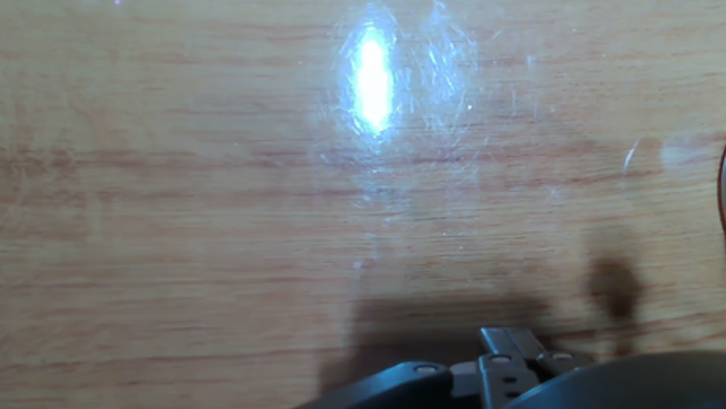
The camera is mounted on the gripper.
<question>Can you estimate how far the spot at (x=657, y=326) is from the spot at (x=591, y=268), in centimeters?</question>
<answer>Around 4.4 cm</answer>
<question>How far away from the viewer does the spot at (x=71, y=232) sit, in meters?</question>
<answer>Around 0.367 m</answer>
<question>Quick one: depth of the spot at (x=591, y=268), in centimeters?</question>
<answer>Around 36.1 cm</answer>
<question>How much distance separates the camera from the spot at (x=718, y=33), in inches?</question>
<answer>Around 13.9 in</answer>
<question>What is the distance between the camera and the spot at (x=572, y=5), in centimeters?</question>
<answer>Around 35.6 cm</answer>
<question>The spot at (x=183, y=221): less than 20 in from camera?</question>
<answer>Yep</answer>
